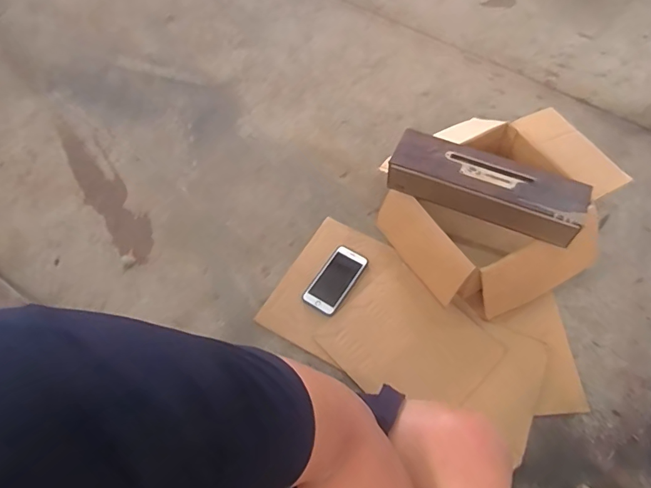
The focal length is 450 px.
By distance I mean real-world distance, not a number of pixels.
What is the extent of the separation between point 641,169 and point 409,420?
102.7 centimetres

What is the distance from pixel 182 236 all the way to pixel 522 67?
1.075 m

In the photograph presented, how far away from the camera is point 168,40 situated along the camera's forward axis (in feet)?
4.827

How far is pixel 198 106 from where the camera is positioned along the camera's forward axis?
4.164ft

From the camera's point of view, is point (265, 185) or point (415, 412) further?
point (265, 185)

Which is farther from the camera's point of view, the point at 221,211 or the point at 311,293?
the point at 221,211

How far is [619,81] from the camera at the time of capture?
48.60 inches

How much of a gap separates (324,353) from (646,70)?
1242 mm

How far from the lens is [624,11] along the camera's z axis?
1.390 meters

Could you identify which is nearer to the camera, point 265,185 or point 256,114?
point 265,185

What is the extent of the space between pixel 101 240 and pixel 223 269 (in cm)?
32.2

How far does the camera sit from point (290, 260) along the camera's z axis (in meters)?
1.020

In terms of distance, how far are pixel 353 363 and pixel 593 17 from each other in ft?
4.461

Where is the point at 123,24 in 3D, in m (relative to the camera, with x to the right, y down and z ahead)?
(-0.658, -0.718, 1.527)

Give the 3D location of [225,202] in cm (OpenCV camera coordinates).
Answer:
(-24.0, -10.1, 111.1)

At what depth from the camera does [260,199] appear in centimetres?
111.1

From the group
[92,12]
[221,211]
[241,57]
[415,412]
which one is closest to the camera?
[415,412]

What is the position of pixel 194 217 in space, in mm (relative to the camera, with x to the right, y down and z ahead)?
(-307, -63, 1089)

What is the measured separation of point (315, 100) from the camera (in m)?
1.270

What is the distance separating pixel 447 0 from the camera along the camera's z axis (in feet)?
4.735

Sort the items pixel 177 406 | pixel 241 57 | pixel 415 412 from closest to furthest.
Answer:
pixel 177 406 < pixel 415 412 < pixel 241 57

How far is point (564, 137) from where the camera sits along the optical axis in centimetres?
98.5

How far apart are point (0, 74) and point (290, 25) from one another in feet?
2.944
